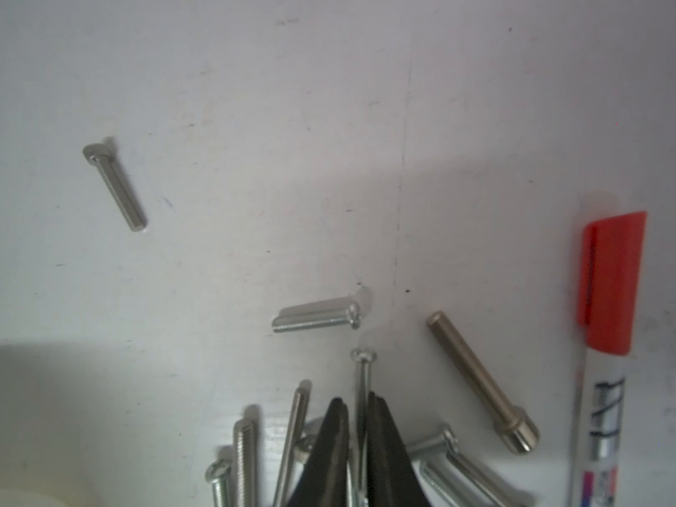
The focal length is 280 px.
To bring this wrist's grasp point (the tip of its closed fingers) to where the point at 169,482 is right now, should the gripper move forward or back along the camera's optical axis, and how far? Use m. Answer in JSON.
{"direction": "forward", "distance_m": 0.024}

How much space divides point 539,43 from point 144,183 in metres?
0.156

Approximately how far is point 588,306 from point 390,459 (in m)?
0.081

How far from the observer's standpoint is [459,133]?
0.100m

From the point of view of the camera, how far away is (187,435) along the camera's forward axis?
118mm

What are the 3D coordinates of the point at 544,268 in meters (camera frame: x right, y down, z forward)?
(0.072, 0.005, 0.095)

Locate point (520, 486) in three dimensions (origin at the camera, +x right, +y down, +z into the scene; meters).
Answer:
(0.065, 0.077, 0.098)

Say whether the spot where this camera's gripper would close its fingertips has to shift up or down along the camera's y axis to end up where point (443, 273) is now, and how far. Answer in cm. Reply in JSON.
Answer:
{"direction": "up", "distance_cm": 4.4}

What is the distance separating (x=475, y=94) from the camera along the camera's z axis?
0.099 m

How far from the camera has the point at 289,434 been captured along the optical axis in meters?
0.107

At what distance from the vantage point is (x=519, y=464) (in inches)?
3.85

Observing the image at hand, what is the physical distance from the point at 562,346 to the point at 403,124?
91 mm

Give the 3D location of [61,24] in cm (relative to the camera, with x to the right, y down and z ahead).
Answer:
(-11.7, -9.0, 12.5)

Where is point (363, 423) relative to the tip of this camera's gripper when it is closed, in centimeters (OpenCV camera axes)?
(0.5, 0.7, 0.8)

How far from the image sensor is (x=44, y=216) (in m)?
0.127

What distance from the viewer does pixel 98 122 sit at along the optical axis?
0.123 metres

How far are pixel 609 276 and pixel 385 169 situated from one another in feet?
0.257

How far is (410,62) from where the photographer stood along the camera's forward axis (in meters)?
0.102

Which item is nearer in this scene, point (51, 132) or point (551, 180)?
point (551, 180)

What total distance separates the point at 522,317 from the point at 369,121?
0.085 m

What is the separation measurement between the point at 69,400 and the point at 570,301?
201 millimetres

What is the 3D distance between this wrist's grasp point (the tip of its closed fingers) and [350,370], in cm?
1.5

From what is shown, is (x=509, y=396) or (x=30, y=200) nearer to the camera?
(x=509, y=396)

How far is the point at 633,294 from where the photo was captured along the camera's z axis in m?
0.083
